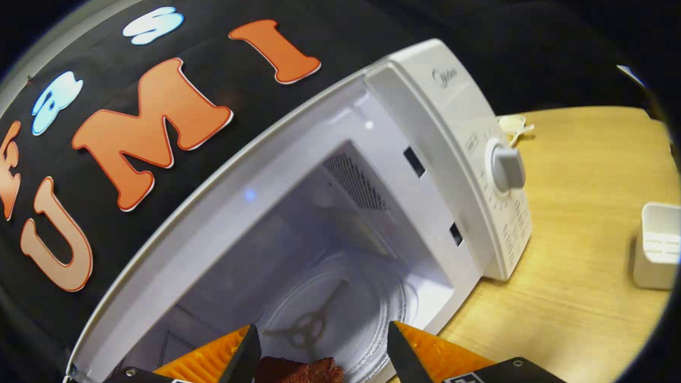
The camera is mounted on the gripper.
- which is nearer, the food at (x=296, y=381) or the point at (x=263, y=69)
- The closer one is the food at (x=296, y=381).
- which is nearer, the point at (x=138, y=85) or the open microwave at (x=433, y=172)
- The closer one is the open microwave at (x=433, y=172).
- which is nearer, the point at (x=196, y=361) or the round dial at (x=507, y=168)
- The closer one is the point at (x=196, y=361).
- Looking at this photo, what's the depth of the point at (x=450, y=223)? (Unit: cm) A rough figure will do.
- The camera is 18 cm from the point at (x=450, y=223).
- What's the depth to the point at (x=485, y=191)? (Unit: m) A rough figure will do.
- Its depth is about 0.16 m.
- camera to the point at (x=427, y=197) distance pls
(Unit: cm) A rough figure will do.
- The camera is 17 cm from the point at (x=427, y=197).
